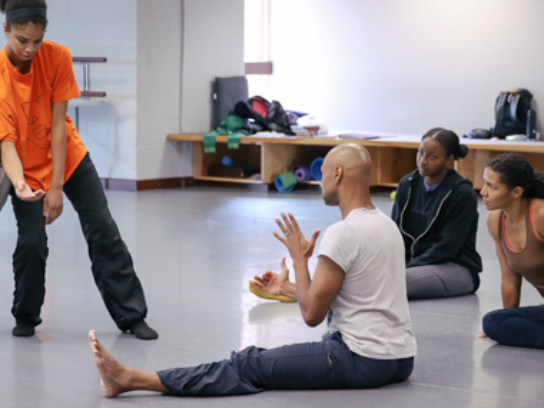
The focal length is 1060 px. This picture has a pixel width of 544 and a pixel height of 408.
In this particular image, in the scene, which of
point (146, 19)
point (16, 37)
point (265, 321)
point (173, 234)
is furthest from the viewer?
point (146, 19)

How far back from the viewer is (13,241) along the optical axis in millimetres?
7188

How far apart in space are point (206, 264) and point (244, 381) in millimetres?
2776

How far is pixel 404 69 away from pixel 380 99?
1.44 ft

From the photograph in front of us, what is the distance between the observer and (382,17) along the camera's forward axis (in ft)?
38.1

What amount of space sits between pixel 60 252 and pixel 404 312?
11.8ft

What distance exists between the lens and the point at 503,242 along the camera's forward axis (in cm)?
433

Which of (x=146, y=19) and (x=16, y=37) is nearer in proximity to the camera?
(x=16, y=37)

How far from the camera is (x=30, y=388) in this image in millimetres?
3750

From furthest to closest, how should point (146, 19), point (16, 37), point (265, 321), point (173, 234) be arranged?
1. point (146, 19)
2. point (173, 234)
3. point (265, 321)
4. point (16, 37)

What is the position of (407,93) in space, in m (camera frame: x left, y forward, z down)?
(-1.47, 11.55, -1.20)

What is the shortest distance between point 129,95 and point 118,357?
6.57 meters

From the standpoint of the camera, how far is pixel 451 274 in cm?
542

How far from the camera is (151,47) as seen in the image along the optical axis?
10.5m

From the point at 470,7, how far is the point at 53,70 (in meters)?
7.53

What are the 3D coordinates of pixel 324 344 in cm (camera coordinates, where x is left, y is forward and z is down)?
(-18, 368, 49)

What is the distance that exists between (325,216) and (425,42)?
3.42 meters

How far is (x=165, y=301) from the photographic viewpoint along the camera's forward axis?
5292mm

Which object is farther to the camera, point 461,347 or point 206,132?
point 206,132

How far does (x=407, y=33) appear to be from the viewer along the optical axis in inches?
452

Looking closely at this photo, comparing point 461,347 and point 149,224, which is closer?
point 461,347

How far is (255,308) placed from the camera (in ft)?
16.9

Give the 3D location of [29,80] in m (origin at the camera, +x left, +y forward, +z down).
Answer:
(0.97, 4.18, -0.49)
